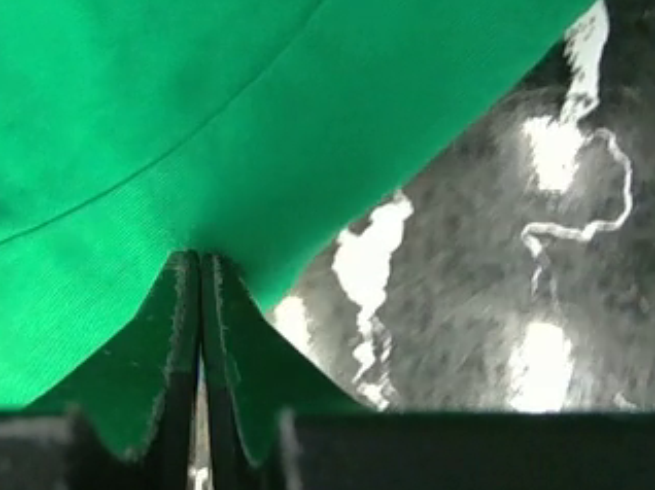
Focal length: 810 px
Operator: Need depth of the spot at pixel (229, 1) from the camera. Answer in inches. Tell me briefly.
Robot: The depth of the spot at pixel (229, 1) is 5.1 inches.
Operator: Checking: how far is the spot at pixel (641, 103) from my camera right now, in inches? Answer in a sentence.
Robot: From where the picture was taken, the spot at pixel (641, 103) is about 5.2 inches away.
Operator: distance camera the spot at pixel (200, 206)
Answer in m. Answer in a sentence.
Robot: The distance from the camera to the spot at pixel (200, 206) is 0.153 metres.
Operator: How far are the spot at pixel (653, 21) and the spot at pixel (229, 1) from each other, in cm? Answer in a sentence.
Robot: As the crow flies, the spot at pixel (653, 21) to the spot at pixel (229, 1) is 6.4 centimetres.
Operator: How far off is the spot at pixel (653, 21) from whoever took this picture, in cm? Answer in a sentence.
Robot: The spot at pixel (653, 21) lies at roughly 12.4 centimetres from the camera.
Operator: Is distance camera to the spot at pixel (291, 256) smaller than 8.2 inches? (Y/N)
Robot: Y
